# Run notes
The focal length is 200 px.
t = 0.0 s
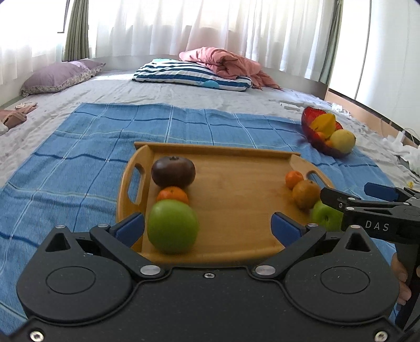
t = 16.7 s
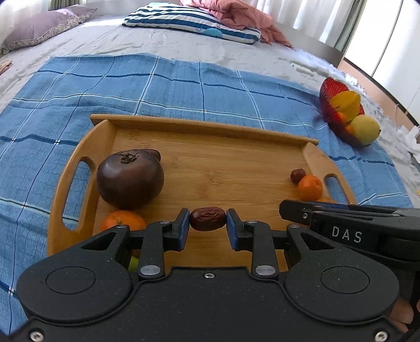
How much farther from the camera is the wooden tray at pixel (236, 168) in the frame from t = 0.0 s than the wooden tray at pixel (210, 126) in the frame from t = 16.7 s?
4 in
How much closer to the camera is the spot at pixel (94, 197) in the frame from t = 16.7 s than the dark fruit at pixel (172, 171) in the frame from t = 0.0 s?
4 in
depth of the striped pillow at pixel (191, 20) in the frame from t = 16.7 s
approx. 29 in
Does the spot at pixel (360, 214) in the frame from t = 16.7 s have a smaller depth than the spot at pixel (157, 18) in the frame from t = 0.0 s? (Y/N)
Y
